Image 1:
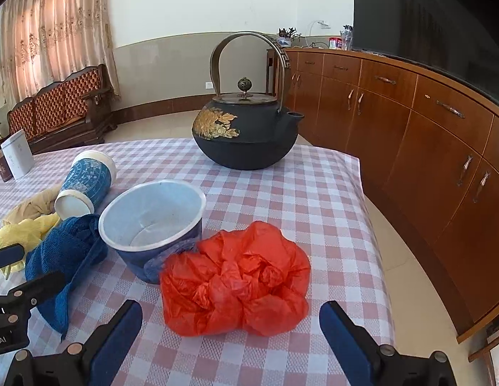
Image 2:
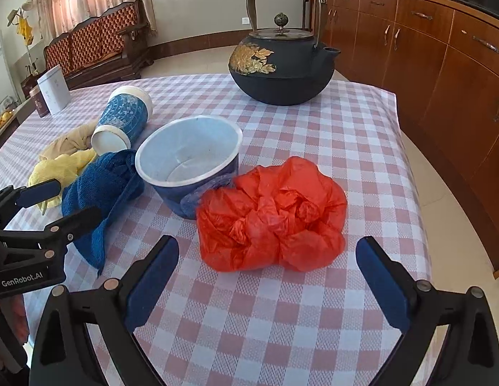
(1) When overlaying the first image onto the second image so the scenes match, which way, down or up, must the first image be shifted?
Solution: up
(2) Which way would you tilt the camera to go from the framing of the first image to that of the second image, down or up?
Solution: down
